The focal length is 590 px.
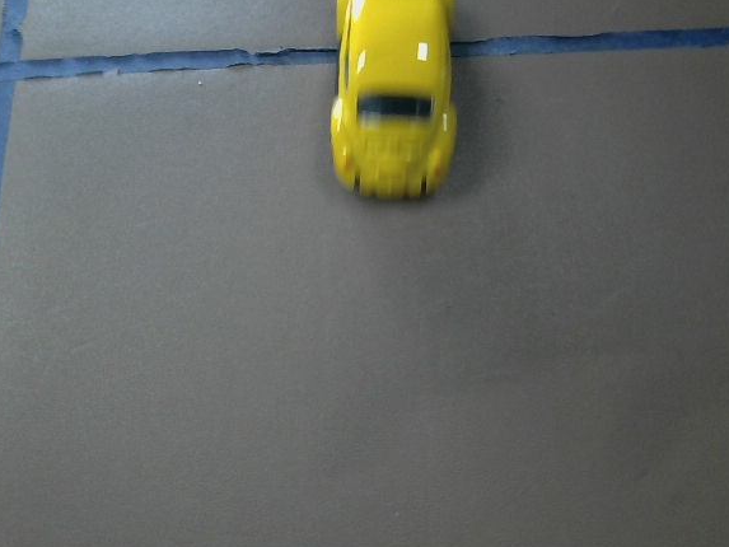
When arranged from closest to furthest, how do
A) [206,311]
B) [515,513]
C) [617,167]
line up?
[515,513], [206,311], [617,167]

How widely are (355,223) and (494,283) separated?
56 mm

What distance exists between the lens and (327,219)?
0.226m

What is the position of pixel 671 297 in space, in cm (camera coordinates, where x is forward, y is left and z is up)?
(21.7, -11.2, -0.9)

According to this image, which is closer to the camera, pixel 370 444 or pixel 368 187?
pixel 370 444

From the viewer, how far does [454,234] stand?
22.5 centimetres

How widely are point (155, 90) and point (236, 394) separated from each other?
0.433 feet

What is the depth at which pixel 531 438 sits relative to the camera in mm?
199

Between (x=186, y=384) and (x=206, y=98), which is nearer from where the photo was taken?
(x=186, y=384)

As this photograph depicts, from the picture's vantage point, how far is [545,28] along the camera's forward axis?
0.261 meters

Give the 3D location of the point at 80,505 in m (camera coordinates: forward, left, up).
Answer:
(0.189, 0.091, -0.075)

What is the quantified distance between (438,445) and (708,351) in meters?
0.102

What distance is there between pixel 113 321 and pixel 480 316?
13.1 cm

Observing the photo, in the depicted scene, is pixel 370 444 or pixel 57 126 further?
pixel 57 126

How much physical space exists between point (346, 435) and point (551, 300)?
0.088 metres

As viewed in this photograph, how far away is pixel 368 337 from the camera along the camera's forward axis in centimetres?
21.0

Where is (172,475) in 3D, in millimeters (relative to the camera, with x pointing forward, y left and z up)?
(192, 63, -66)

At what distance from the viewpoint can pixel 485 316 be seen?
21.3 centimetres

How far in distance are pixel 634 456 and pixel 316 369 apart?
110 millimetres

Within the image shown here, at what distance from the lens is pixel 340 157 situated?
0.221m

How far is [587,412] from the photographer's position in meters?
0.202

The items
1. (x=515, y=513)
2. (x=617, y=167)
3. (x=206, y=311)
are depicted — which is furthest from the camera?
(x=617, y=167)

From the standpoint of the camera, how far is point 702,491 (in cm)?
19.3
